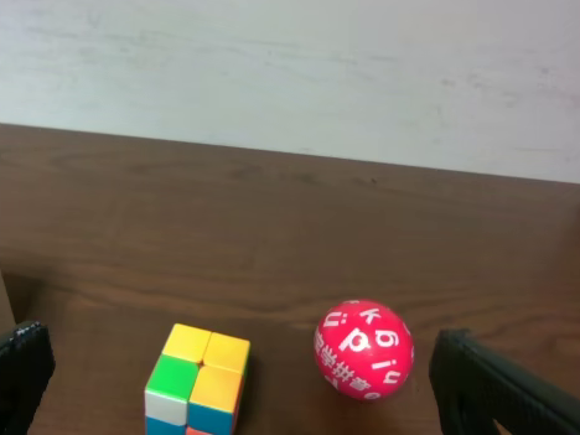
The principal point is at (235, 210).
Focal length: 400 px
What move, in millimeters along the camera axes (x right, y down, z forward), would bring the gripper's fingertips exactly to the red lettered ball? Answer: (78, 49, 146)
